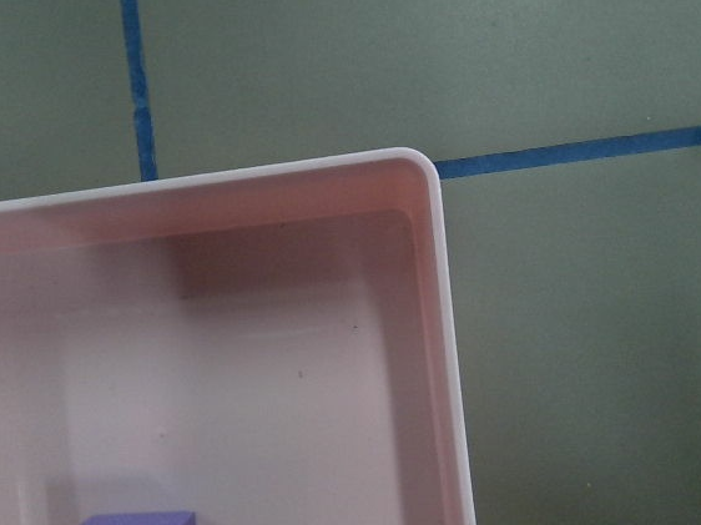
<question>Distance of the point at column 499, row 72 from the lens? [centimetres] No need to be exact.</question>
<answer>31</answer>
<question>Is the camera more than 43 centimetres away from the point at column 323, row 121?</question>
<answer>no</answer>
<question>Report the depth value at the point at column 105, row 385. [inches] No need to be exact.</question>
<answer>13</answer>
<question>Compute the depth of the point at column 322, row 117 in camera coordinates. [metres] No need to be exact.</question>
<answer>0.32</answer>
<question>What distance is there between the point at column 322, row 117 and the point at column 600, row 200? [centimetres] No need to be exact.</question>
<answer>16</answer>
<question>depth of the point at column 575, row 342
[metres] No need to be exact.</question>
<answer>0.31</answer>
